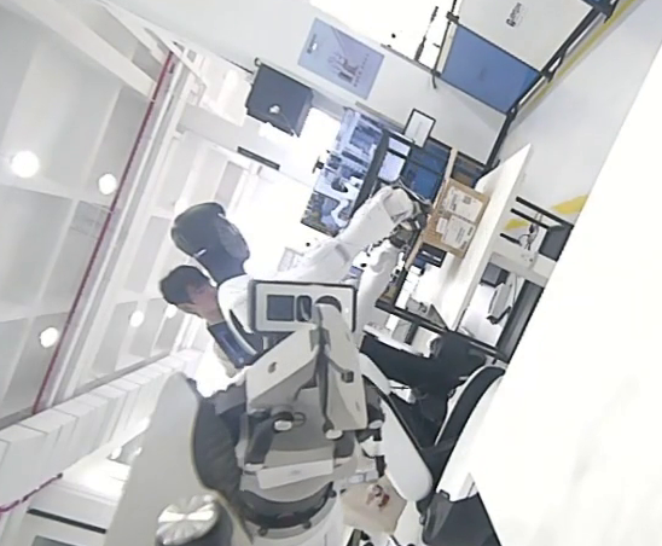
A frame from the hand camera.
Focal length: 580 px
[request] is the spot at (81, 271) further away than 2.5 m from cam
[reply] yes
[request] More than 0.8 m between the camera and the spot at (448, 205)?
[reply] yes
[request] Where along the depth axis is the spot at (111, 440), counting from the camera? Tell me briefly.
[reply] Somewhere near 5.83 m.
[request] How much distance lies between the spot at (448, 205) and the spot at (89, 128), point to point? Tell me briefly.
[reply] They're about 4.12 m apart.
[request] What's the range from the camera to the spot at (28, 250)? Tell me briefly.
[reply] About 5.13 m from the camera.
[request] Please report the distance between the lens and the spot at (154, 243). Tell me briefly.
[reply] 5.87 m or so.
